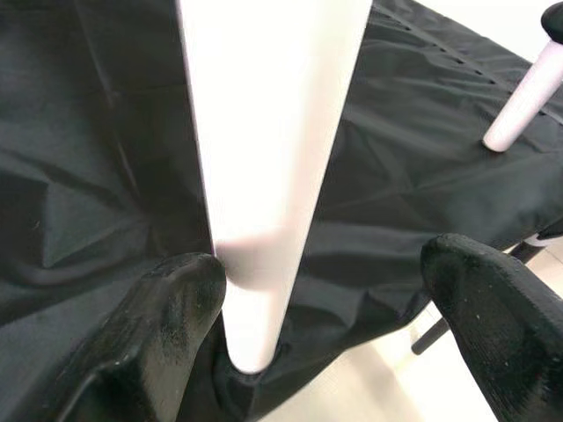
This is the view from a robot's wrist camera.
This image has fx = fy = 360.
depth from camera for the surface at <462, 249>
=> 3.4 inches
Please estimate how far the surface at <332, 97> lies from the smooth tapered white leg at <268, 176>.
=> 0.8 inches
